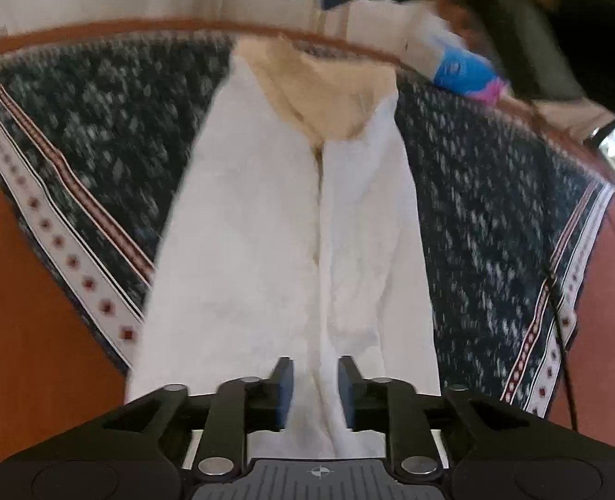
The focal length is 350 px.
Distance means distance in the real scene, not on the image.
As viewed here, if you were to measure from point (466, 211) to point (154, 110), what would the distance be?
0.924 ft

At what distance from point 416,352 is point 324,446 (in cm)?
8.2

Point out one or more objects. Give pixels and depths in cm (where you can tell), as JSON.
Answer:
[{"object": "patterned rug", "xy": [86, 121], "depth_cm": 23.3}, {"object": "white garment", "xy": [285, 246], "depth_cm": 21.2}, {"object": "brown table", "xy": [3, 339]}]

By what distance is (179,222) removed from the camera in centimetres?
20.4

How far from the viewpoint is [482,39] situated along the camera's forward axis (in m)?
0.139

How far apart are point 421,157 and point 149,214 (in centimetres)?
23.9

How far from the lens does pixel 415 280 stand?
0.737 feet

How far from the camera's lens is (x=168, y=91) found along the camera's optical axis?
0.896 feet

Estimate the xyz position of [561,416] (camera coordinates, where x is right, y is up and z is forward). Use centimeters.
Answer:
(20.3, -12.6, 19.6)

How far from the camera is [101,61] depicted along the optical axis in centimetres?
28.3

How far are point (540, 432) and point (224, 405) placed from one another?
78mm

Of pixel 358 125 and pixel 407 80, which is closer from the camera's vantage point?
pixel 358 125

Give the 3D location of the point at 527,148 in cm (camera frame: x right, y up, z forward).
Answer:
(30.9, 15.2, 40.7)

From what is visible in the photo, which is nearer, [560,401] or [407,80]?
[560,401]

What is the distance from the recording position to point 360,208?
0.799ft

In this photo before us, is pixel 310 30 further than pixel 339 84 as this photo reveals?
Yes

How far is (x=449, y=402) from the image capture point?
7.8 centimetres

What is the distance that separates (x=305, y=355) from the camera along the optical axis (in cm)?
17.8
